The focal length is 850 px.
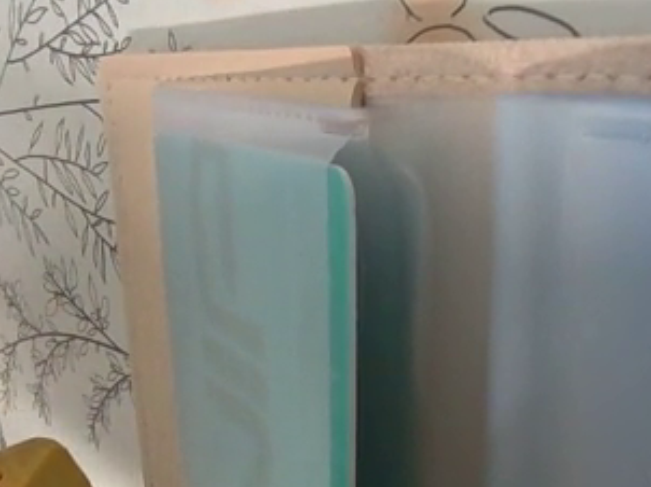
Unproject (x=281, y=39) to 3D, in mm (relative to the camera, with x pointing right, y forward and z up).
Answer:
(-5, 109, 25)

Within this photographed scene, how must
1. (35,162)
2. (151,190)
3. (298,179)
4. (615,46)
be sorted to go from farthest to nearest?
(35,162) > (151,190) > (298,179) > (615,46)

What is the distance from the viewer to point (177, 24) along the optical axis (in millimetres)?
126

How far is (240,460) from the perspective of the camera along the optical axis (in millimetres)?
119

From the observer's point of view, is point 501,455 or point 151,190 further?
point 151,190

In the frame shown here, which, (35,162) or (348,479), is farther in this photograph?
(35,162)

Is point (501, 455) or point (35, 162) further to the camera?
point (35, 162)

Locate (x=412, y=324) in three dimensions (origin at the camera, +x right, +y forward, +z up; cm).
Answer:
(1.0, 9.5, -0.9)

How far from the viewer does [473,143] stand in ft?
0.28

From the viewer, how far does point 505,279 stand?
3.32 inches

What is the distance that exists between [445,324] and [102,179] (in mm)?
80

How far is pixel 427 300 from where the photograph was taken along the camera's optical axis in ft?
0.30

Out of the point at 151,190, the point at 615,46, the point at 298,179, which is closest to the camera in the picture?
the point at 615,46

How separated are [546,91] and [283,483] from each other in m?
0.06

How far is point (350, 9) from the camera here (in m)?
0.10

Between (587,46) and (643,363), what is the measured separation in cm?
2.9

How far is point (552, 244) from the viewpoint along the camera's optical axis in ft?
0.26

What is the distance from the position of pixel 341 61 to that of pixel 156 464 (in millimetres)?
82

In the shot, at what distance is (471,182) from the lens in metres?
0.09

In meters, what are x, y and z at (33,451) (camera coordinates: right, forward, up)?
(-0.040, 0.114, -0.028)

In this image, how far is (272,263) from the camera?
0.342 feet
